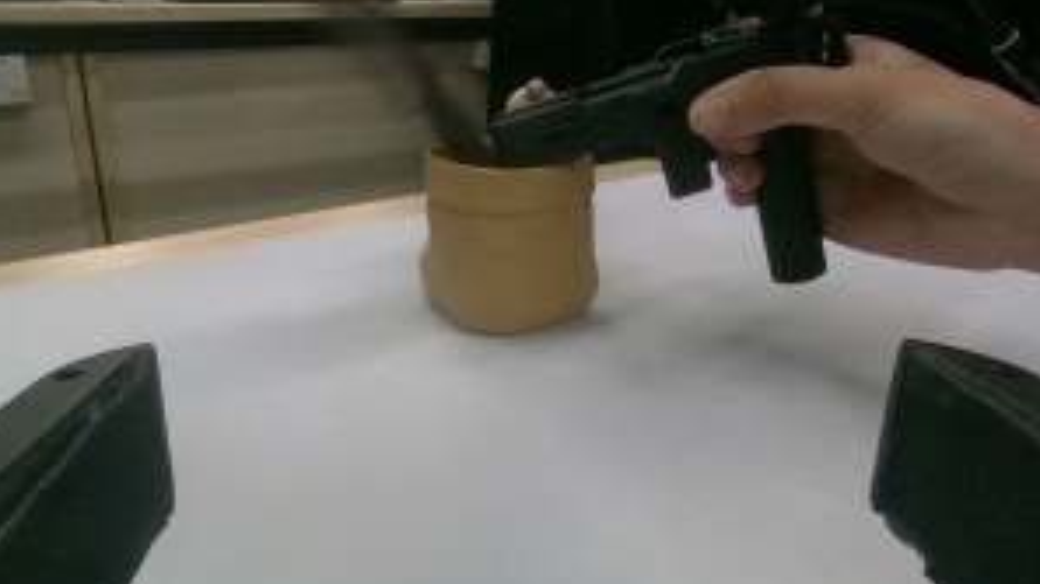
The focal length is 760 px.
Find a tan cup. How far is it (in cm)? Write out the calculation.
Location: (509, 267)
Endpoints: (429, 241), (593, 247)
Apparent size = √((593 − 429)² + (247 − 241)²) = 164 px
Physical size ≈ 7.5 cm
Depth = focal length × physical size / apparent size = 760 × 7.5 / 164 = 34.8 cm
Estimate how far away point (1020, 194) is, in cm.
25.8
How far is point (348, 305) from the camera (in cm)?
37.2
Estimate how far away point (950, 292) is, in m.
0.416
